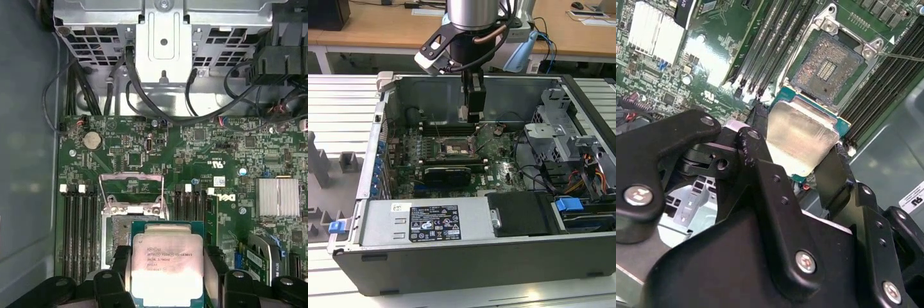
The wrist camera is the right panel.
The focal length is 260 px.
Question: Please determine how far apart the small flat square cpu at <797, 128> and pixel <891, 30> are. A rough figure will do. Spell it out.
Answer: seventeen centimetres

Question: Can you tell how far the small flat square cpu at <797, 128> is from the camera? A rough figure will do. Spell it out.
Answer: fourteen centimetres

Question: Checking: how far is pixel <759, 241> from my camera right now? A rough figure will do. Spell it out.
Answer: seven centimetres

